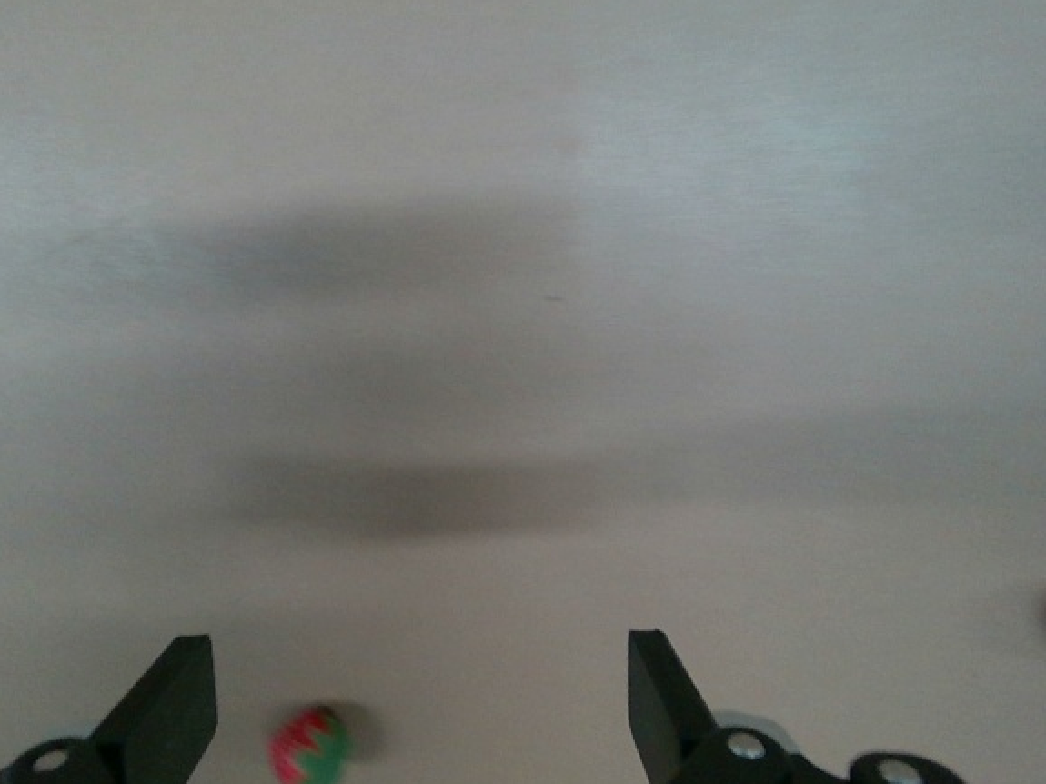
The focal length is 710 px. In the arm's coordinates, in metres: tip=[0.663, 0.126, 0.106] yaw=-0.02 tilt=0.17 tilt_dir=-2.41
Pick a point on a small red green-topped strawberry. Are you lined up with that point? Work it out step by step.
Small red green-topped strawberry: at (311, 744)
Going straight down, the gripper lands at: (473, 474)
Error right in the image ≈ -0.068 m
Error up in the image ≈ -0.117 m
Image right, in the arm's axes = (cos(yaw), sin(yaw)) = (cos(-0.02), sin(-0.02)) = (1.000, -0.020)
Image up, in the arm's axes = (-sin(yaw), cos(yaw)) = (0.020, 1.000)
Move = error right · image right + error up · image up = -0.068 · (1.000, -0.020) + (-0.117) · (0.020, 1.000) = (-0.070, -0.116) m
New position = tip + move = (0.663, 0.126) + (-0.070, -0.116) = (0.593, 0.010) m
Length of the move = √((-0.070)² + (-0.116)²) = 0.135 m
Lined up (within 0.02 m)? 0.135 ≥ 0.02, so no
